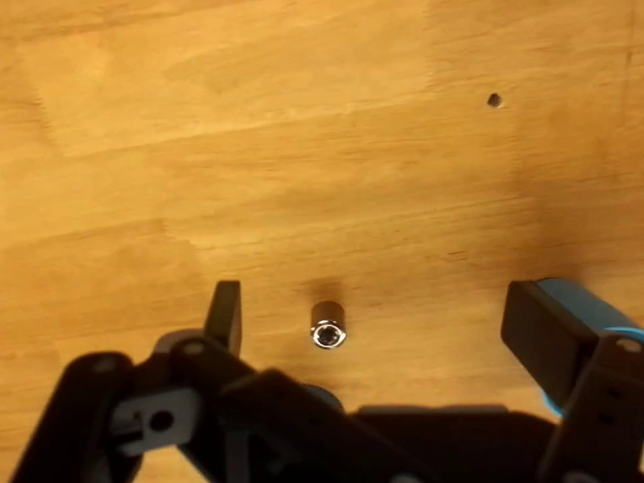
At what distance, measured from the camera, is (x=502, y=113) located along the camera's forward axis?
33.0 cm

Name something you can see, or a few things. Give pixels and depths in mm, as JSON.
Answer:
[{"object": "cup", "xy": [587, 304], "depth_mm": 335}]

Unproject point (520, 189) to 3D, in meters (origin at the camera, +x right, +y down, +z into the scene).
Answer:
(0.137, -0.036, 0.351)

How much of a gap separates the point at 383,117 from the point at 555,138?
0.374 ft

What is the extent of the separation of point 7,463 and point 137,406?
1.649 feet

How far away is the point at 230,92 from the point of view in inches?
12.83

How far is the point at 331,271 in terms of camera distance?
38.0cm

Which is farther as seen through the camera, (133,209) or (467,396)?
(467,396)

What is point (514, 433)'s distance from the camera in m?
0.093

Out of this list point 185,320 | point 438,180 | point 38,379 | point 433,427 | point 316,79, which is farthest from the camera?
point 38,379

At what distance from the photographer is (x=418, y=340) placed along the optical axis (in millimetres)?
405

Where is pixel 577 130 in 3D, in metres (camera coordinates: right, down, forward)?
(0.166, -0.072, 0.334)

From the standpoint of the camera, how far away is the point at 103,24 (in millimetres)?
309

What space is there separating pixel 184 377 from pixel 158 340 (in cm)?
32.9

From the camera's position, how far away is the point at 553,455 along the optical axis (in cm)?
7.8

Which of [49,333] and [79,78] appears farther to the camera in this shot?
[49,333]

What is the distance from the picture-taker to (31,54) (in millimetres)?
317

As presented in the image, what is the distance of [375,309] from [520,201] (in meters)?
0.132
